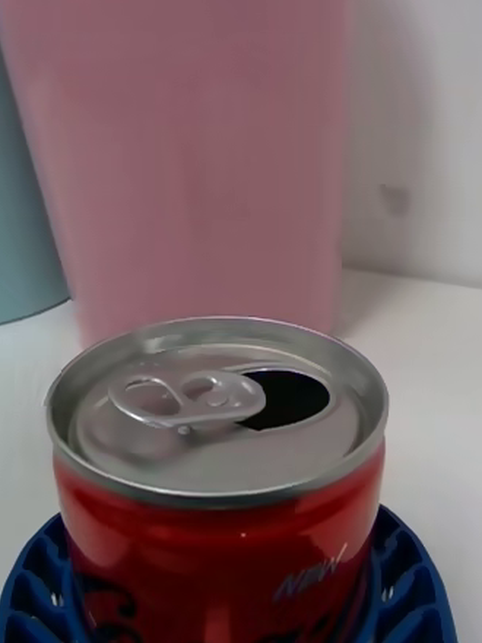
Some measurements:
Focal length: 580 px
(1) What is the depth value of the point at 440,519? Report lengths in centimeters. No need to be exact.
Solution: 22 cm.
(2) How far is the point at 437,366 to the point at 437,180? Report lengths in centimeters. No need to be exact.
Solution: 11 cm.
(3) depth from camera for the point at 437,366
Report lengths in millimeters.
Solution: 297 mm.
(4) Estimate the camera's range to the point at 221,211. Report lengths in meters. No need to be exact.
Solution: 0.24 m.
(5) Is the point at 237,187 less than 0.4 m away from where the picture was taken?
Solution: Yep.
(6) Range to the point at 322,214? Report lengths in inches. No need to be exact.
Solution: 11 in.
